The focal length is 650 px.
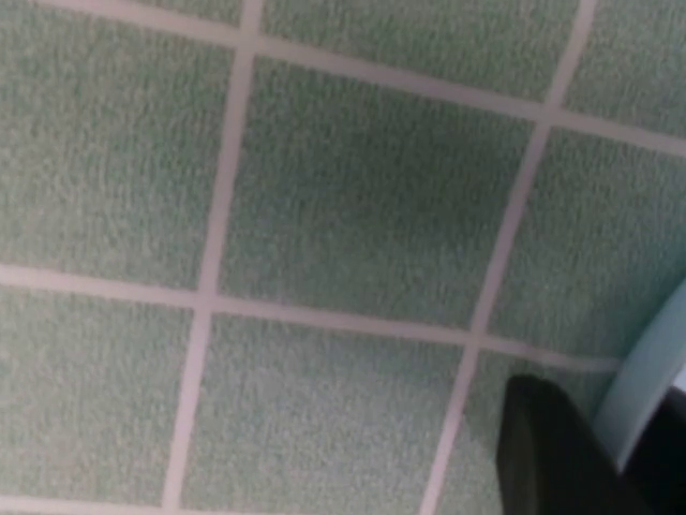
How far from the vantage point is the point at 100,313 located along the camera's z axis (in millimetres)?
102

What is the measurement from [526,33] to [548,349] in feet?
0.171

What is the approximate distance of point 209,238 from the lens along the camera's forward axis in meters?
0.101

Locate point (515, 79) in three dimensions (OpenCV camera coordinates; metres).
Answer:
(0.027, -0.029, 0.100)

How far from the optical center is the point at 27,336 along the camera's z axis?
101 millimetres

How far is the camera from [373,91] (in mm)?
98

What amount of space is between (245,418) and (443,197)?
4.9 cm

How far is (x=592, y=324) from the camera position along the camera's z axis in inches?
4.44

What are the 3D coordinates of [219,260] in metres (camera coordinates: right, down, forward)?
(-0.018, -0.001, 0.102)

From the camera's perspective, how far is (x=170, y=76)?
0.307ft

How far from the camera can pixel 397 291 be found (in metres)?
0.107

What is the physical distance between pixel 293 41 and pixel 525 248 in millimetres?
50

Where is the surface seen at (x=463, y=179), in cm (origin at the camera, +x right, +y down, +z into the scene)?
(2.0, -1.4, 10.3)

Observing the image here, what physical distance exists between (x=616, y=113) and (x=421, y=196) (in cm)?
3.3

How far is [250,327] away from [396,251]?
2.7 centimetres

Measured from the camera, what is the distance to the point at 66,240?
98 millimetres

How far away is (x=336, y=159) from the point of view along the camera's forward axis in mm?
100
